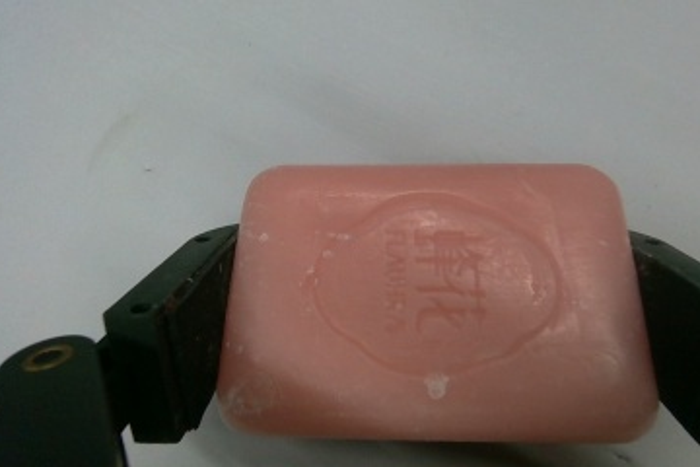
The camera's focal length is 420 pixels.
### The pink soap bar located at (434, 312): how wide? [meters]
Approximately 0.049 meters.

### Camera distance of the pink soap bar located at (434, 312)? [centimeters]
It's roughly 7.3 centimeters from the lens.

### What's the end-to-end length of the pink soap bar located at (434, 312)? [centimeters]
I'd say 7.4 centimeters.

